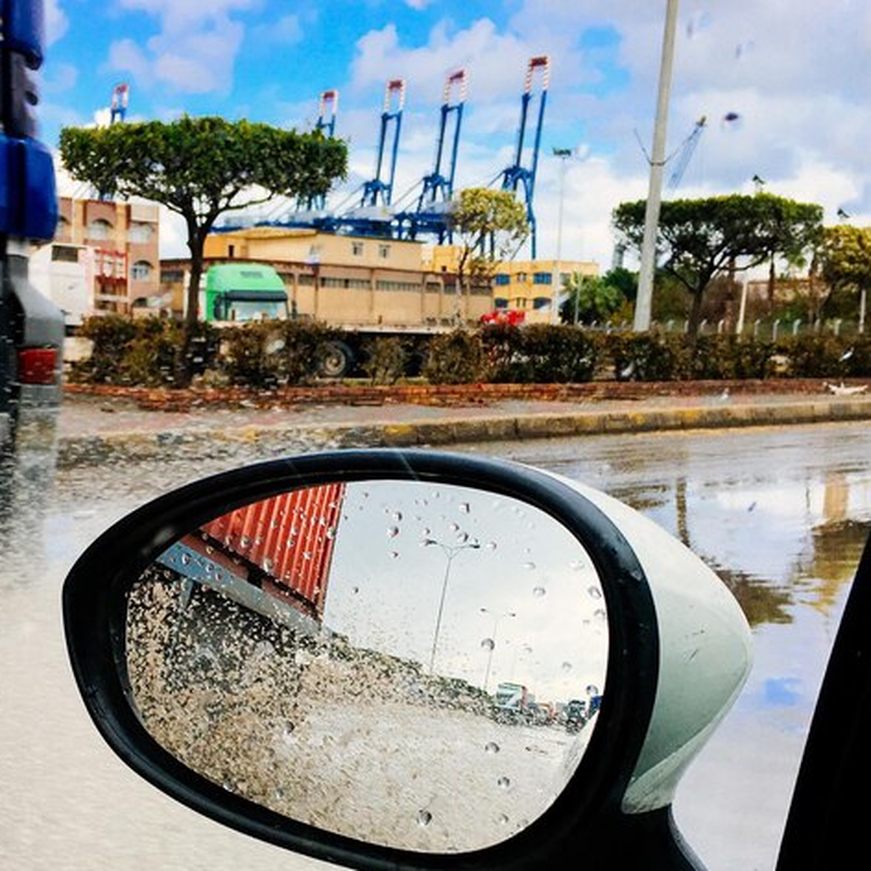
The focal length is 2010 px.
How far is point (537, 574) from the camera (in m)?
0.662
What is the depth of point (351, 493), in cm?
70.8
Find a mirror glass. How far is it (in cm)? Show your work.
Position in the image: (375, 657)
Edge pixels: (128, 639), (604, 680)
Size in the image = √((604 - 128)² + (680 - 639)²) = 478 px
True size ≈ 16.3 cm
Distance from the camera = focal length · true size / size in the image = 2010 · 16.3 / 478 = 68.5 cm
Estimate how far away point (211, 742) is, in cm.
73.0
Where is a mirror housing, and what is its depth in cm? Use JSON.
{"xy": [606, 788], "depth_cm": 63.2}
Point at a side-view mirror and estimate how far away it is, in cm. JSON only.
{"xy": [430, 689], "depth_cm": 67.4}
